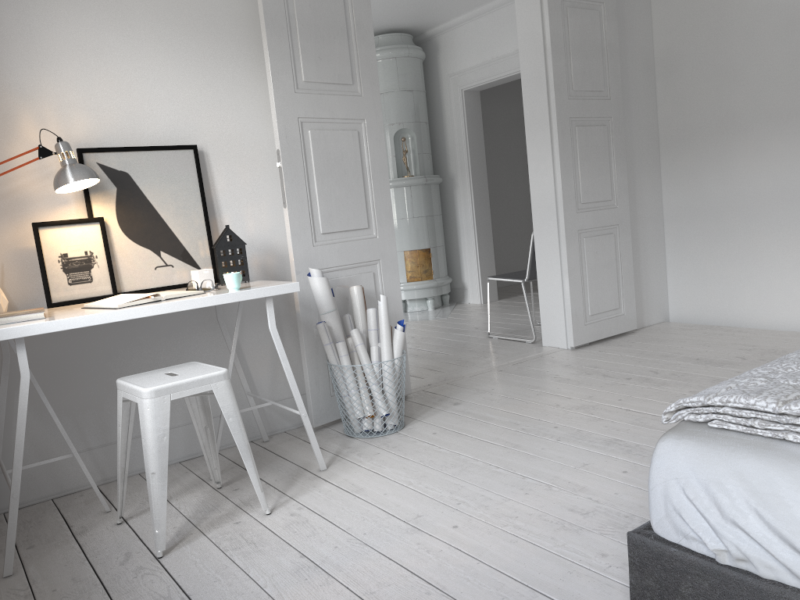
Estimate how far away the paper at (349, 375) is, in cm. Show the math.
Endpoints: (339, 341), (361, 418)
Actual size ≈ 36.8 cm
Size in pixels = √((361 - 339)² + (418 - 341)²) = 80 px
Focal length ≈ 690 px
Depth = focal length × actual size / size in pixels = 690 × 36.8 / 80 = 317.4 cm
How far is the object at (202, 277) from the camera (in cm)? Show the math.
Endpoints: (190, 278), (214, 278)
Actual size ≈ 10.1 cm
Size in pixels = 214 - 190 = 24 px
Depth = focal length × actual size / size in pixels = 690 × 10.1 / 24 = 290.4 cm
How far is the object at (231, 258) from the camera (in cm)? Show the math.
Endpoints: (226, 225), (248, 282)
Actual size ≈ 26.0 cm
Size in pixels = √((248 - 226)² + (282 - 225)²) = 61 px
Depth = focal length × actual size / size in pixels = 690 × 26.0 / 61 = 294.1 cm
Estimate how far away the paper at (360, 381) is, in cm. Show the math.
Endpoints: (350, 337), (373, 427)
Actual size ≈ 43.4 cm
Size in pixels = √((373 - 350)² + (427 - 337)²) = 93 px
Depth = focal length × actual size / size in pixels = 690 × 43.4 / 93 = 322.0 cm
